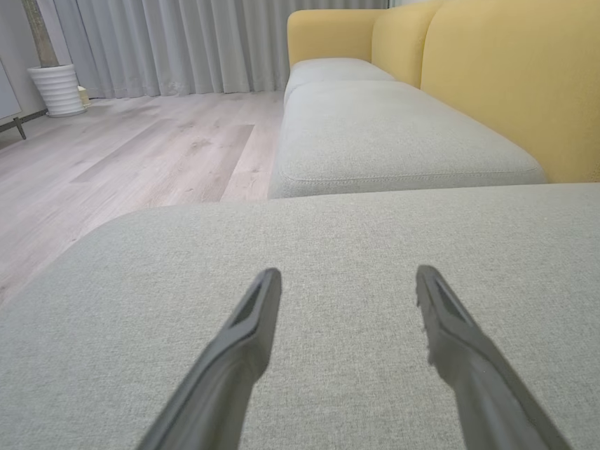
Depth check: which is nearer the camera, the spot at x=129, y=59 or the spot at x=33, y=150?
the spot at x=33, y=150

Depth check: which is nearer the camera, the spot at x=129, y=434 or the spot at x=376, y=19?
the spot at x=129, y=434

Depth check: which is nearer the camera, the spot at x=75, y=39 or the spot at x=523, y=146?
the spot at x=523, y=146

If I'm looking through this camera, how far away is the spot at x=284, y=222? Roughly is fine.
around 0.4 m

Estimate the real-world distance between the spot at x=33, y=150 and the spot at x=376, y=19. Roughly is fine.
around 2.4 m

